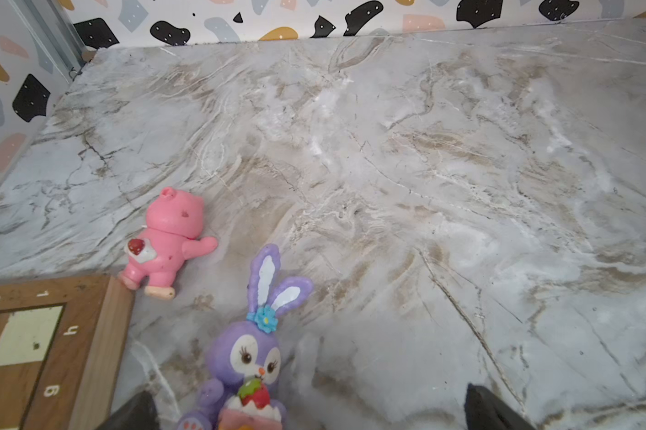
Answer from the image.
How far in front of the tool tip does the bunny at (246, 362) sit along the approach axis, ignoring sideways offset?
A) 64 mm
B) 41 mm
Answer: B)
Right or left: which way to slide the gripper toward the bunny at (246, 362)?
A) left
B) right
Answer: A)
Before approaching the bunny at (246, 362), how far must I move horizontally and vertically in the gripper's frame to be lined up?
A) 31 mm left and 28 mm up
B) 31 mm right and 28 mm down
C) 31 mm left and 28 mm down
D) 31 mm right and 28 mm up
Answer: C)
